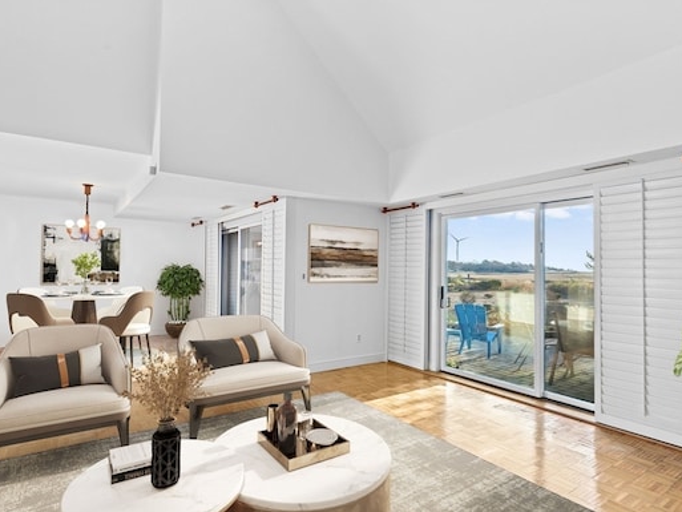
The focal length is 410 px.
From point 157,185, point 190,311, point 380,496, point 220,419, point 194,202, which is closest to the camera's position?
point 380,496

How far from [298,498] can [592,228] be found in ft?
12.1

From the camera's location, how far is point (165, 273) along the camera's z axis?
25.1 ft

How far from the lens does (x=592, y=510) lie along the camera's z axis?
2.41 m

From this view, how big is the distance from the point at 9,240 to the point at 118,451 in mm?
6385

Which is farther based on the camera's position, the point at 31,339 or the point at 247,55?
the point at 247,55

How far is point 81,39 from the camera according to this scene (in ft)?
11.8

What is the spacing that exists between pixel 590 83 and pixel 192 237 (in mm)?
7098

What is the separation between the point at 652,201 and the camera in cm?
349

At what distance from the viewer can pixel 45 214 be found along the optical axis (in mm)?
6773

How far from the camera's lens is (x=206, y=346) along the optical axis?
3.58 m

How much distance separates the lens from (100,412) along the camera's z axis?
8.98 feet

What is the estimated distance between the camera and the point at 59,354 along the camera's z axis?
10.1 feet

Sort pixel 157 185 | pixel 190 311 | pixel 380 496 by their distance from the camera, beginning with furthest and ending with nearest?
pixel 190 311 > pixel 157 185 > pixel 380 496

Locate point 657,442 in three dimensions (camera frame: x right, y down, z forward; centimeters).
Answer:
(251, 148, 338)

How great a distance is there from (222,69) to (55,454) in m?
3.63

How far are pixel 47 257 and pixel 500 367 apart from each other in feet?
23.7

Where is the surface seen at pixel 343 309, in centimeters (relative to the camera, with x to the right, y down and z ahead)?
(3, 73, 563)

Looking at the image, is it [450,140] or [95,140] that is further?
[450,140]

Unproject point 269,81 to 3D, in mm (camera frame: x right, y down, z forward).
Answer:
(-790, -1900, 4445)

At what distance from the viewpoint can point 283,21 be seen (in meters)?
4.41

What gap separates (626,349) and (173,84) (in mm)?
4697

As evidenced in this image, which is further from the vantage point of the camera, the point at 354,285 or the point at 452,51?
the point at 354,285
